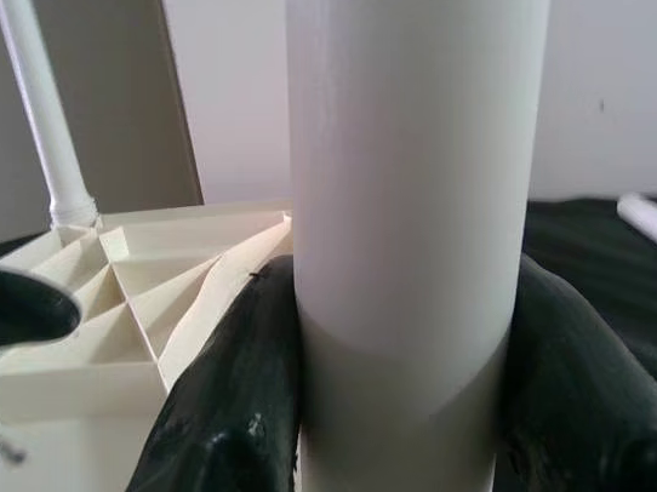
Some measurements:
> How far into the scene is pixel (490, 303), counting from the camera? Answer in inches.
2.6in
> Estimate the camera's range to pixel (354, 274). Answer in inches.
2.5in
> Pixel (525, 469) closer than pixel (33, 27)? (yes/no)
yes
